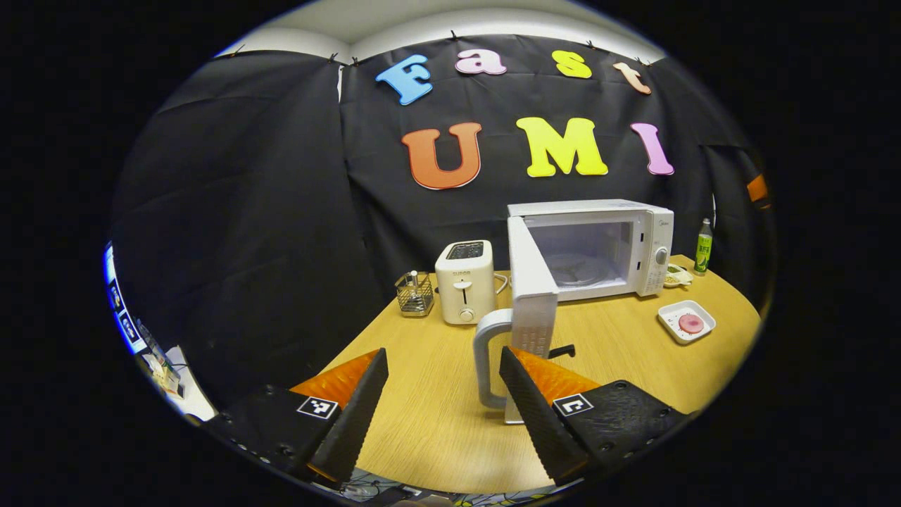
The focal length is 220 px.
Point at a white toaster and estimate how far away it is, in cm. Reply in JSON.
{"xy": [464, 265], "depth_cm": 45.1}
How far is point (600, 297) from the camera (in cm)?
48.5
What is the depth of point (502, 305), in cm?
56.6
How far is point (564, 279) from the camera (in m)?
0.543
